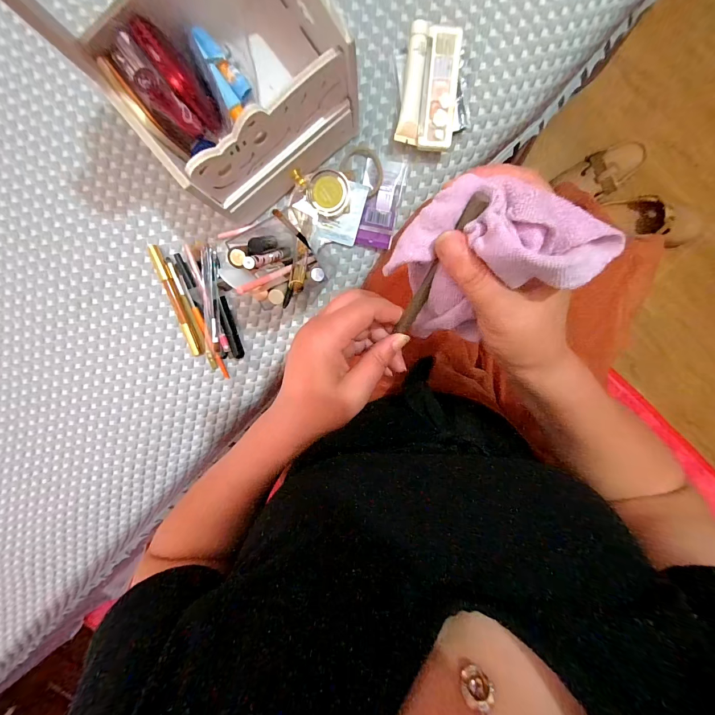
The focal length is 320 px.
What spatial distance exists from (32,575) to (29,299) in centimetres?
43.2

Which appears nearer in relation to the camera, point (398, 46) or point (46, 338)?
point (398, 46)

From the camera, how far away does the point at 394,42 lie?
36.0 cm

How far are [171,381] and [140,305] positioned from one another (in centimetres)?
10.3

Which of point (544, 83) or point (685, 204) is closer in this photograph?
point (544, 83)

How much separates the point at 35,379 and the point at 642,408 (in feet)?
4.226

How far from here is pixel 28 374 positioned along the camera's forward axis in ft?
1.426

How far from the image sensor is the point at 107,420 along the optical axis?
1.450 ft

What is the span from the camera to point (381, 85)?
368mm

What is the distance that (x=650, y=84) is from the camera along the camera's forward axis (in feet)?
2.520

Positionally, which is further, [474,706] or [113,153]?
[113,153]

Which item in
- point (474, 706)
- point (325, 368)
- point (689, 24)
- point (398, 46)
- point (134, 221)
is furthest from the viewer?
point (689, 24)

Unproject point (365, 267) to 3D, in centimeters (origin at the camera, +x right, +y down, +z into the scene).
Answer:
(1.0, -11.4, 41.2)

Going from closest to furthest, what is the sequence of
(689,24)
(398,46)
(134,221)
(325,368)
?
1. (325,368)
2. (398,46)
3. (134,221)
4. (689,24)

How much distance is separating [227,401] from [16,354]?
11.06 inches

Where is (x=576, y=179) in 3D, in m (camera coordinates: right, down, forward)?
(0.526, -0.426, 0.777)

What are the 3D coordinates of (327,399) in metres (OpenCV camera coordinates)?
(-0.022, 0.031, 0.235)

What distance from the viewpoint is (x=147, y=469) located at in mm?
463

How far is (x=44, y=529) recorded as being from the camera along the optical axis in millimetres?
476

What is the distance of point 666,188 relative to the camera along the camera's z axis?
32.43 inches

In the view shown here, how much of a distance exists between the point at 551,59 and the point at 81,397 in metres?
0.712

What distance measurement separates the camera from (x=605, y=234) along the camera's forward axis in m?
0.162

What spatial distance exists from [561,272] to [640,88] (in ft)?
3.364
